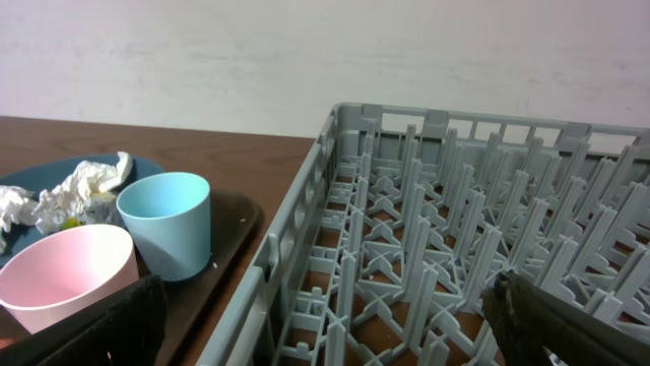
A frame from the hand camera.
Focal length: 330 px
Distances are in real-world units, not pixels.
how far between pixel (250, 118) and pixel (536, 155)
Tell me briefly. 46.3 cm
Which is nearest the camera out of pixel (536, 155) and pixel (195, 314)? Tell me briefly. Looks like pixel (195, 314).
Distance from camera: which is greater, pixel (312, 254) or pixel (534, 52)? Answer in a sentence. My answer is pixel (534, 52).
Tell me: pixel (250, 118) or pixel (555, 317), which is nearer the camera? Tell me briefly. pixel (555, 317)
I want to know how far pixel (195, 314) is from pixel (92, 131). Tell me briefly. Close to 51.3 cm.
